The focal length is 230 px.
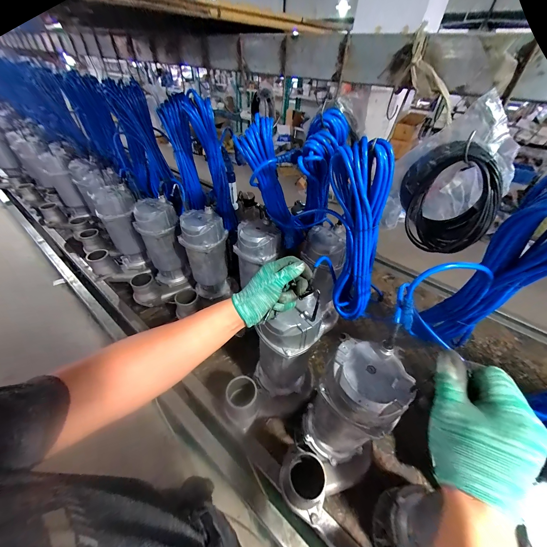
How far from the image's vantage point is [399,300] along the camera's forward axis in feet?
1.229

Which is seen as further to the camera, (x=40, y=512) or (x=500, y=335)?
(x=500, y=335)

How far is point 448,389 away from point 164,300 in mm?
854

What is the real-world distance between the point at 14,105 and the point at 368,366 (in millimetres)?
2756

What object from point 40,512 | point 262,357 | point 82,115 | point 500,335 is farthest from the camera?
point 82,115

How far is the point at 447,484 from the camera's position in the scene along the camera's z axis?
8.33 inches

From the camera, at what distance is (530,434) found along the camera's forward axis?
197 millimetres

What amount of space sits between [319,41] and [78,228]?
56.22 inches

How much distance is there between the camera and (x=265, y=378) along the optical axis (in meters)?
0.628

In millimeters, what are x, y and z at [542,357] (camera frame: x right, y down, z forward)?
(1073, 336, 920)

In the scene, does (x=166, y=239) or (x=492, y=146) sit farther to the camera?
(x=166, y=239)

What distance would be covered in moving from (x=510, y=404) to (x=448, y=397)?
4.6 cm

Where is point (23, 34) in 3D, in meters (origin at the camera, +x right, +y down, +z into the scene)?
(-1.210, -1.158, 1.117)

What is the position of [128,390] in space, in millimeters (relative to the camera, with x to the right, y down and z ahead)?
(-200, 162, 319)

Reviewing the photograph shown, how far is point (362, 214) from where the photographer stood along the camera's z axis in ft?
1.303

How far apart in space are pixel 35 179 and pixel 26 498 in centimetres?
180.7

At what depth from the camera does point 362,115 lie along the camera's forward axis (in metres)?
0.407

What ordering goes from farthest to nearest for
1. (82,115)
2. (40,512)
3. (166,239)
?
(82,115) → (166,239) → (40,512)

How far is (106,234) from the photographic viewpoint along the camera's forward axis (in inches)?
40.07

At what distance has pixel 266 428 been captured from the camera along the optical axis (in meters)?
0.610

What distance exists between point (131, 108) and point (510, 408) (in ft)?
3.571

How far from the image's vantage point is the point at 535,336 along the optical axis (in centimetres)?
90.6

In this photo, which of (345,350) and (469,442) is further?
(345,350)
